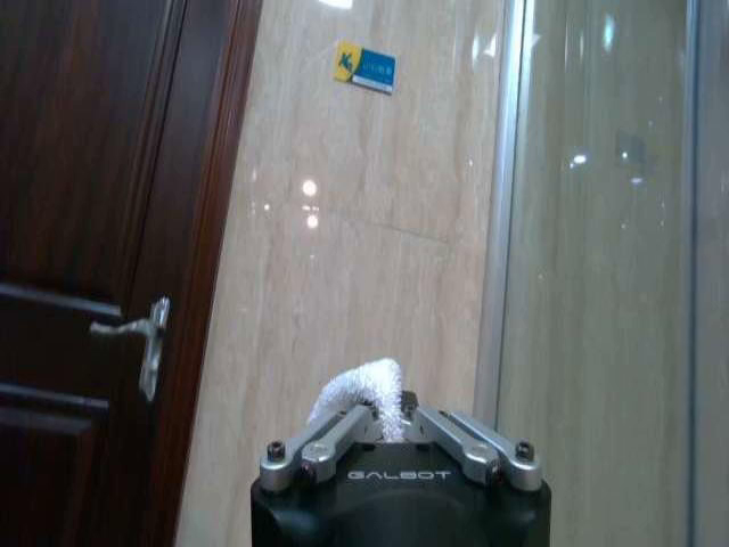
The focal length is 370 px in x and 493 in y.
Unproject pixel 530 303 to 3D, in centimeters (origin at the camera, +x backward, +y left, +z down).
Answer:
(-62.9, -27.3, 2.9)

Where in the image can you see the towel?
(362, 391)

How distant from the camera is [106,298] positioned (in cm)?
68.5

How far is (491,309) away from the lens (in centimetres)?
65.5

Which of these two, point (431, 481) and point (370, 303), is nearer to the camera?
point (431, 481)

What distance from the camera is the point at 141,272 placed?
70.2cm

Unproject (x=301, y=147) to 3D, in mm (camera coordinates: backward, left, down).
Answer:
(-664, 123, -180)

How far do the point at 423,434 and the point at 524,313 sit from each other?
529mm

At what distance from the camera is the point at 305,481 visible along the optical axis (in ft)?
0.39

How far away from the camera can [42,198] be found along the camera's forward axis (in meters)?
0.69

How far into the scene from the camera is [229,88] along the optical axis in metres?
0.67

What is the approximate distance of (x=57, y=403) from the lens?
0.65 metres

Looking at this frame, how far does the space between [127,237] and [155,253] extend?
5.7 centimetres

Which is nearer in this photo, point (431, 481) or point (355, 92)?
point (431, 481)

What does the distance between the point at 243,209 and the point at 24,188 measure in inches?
16.72

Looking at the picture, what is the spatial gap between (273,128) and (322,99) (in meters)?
0.10

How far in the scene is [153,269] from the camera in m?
0.71

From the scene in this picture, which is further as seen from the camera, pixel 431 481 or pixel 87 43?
pixel 87 43
